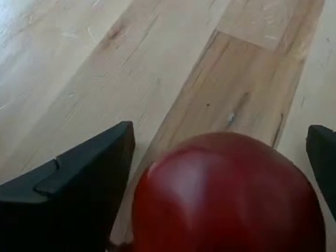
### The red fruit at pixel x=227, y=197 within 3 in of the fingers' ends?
yes

